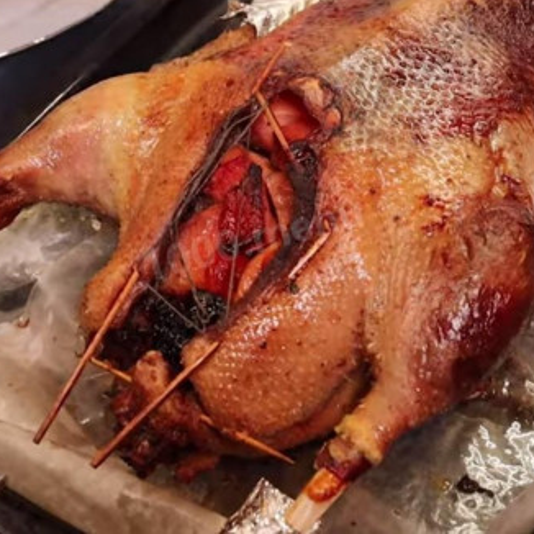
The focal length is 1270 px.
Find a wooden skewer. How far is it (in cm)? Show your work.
Position in the image: (207, 420)
Edge pixels: (90, 359), (292, 464)
Size in pixels = sqrt((292 - 90)^2 + (464 - 359)^2) = 228 px
Actual size: about 9.1 cm
Distance = focal length * actual size / size in pixels = 1270 * 9.1 / 228 = 50.7 cm
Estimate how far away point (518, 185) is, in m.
0.548
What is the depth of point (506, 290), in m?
0.516
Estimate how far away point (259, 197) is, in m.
0.531
